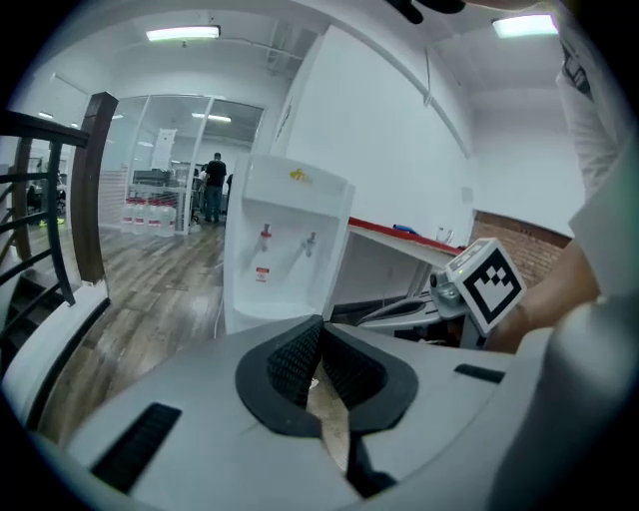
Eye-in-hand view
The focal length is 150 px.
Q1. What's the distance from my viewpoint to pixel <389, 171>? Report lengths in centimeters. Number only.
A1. 93.1

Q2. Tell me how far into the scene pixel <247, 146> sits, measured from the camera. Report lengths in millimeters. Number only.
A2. 3443

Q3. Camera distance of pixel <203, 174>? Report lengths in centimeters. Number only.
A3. 270.5

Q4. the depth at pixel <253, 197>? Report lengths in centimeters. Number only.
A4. 29.7

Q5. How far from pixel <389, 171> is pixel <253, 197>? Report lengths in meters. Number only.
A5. 1.007

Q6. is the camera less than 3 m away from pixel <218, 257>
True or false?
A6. true

